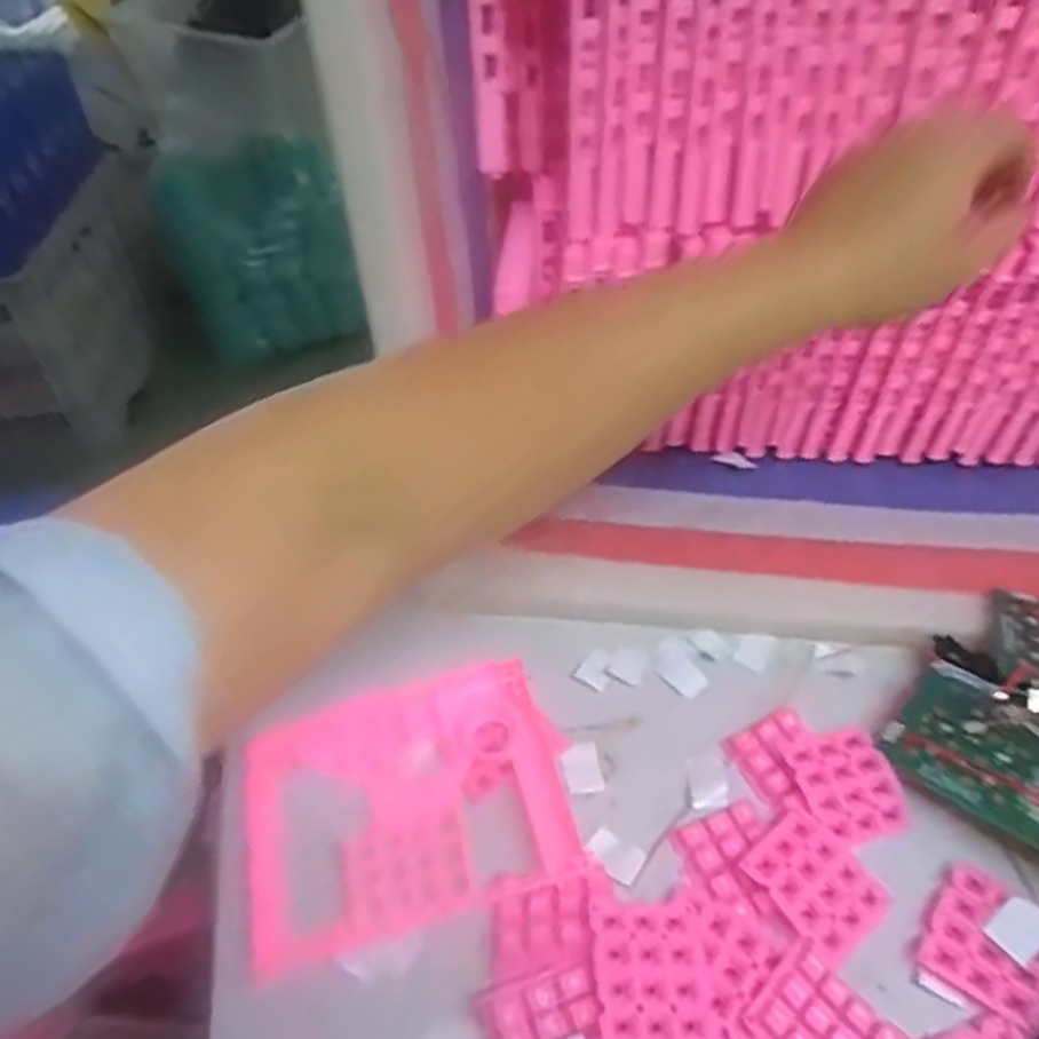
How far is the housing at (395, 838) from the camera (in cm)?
42.9
